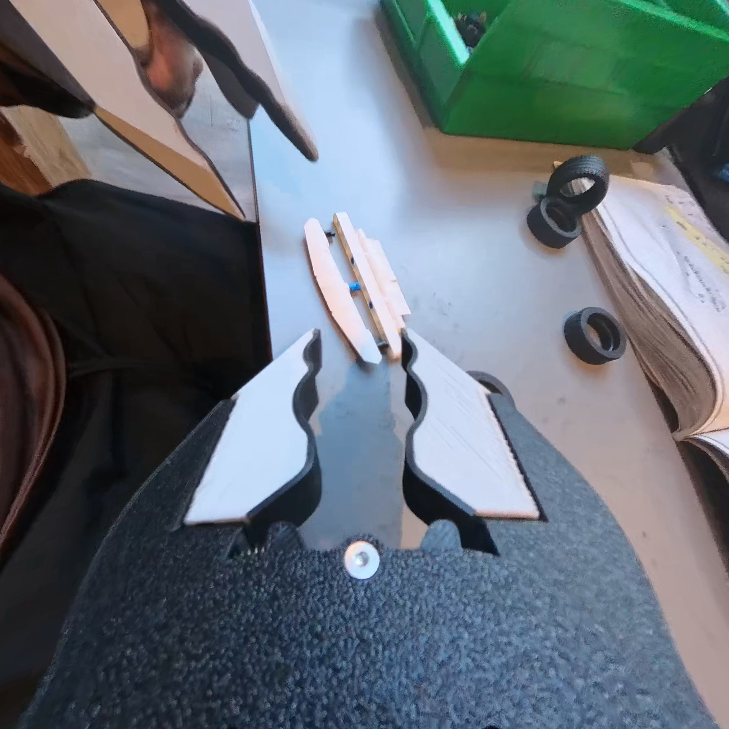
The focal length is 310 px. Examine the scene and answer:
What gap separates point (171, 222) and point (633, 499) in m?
0.44

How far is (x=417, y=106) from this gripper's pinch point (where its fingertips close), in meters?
0.25

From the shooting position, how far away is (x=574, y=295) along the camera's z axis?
247 millimetres

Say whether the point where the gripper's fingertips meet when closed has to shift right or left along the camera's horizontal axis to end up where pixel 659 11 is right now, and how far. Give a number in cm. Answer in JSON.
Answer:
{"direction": "right", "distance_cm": 20.5}

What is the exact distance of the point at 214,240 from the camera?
1.005 ft

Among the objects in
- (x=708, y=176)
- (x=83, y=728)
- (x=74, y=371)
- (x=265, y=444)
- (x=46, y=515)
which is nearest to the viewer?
(x=83, y=728)

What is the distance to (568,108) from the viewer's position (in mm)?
275

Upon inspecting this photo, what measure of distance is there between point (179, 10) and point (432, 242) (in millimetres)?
169

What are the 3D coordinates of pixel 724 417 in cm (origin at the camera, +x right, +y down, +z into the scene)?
(25.2, 3.7, 21.4)

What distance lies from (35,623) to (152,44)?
292mm

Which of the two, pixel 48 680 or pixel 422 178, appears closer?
pixel 48 680

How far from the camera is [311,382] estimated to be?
0.349 feet

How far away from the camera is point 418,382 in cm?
10.1

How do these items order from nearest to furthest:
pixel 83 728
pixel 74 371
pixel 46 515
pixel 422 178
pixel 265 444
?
pixel 83 728 → pixel 265 444 → pixel 46 515 → pixel 74 371 → pixel 422 178

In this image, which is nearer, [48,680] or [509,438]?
[48,680]

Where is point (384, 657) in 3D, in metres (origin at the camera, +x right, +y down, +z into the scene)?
(0.003, 0.040, 0.041)

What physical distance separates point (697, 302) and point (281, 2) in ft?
1.38

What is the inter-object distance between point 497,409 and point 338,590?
2.55 inches

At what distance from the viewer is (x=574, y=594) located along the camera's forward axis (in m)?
0.05

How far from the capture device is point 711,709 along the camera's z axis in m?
0.17

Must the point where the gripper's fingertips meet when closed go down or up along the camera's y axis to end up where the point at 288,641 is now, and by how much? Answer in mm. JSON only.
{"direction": "down", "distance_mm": 53}

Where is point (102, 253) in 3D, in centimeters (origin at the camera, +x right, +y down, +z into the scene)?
(-21.6, -9.1, 25.2)

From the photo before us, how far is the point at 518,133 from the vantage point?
0.29m

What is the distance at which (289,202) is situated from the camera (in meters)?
0.20

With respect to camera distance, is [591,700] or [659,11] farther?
[659,11]

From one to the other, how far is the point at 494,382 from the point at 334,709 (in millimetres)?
156

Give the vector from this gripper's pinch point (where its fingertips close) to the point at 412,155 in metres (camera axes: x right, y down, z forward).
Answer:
(0.039, -0.155, 0.095)
